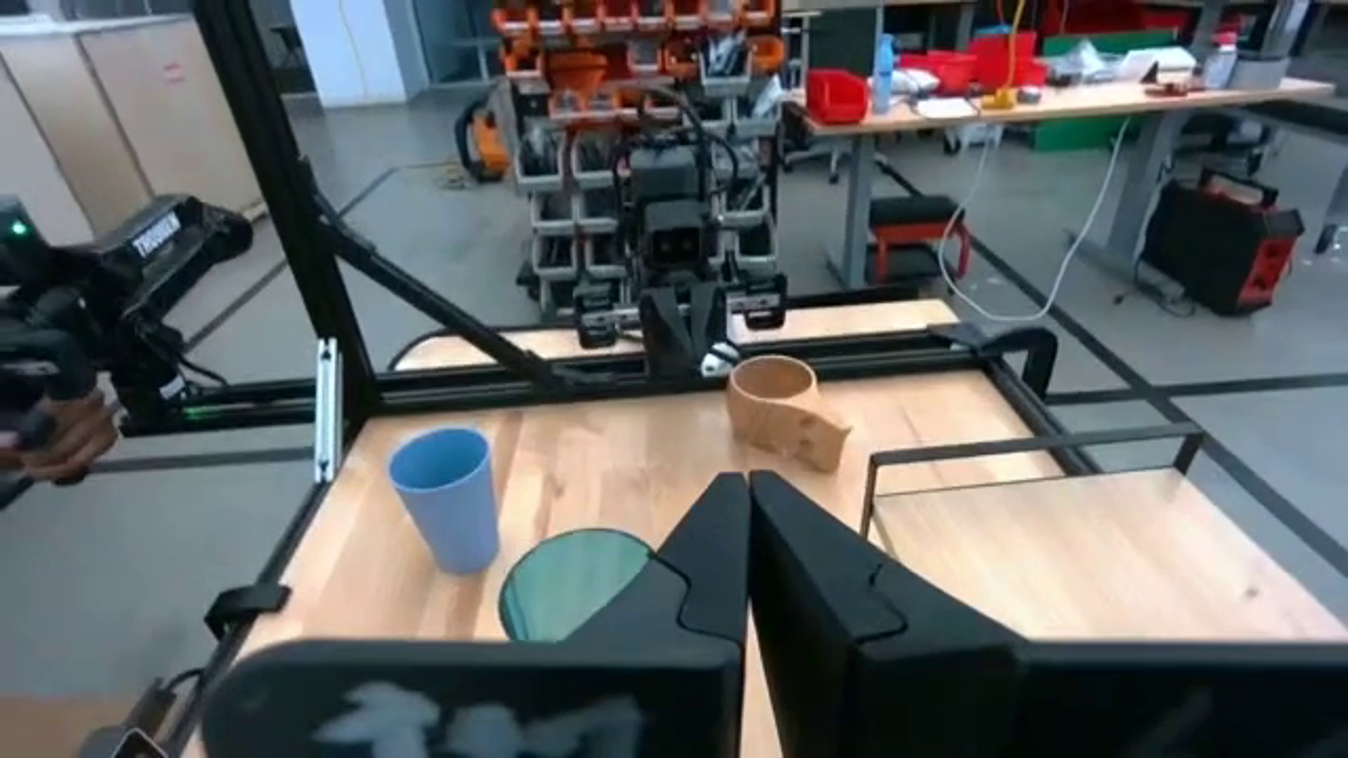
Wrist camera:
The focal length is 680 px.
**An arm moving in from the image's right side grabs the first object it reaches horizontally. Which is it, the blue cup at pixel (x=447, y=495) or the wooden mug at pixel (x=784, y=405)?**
the wooden mug

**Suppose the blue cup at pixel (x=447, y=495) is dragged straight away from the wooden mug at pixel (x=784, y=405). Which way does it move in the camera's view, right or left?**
left

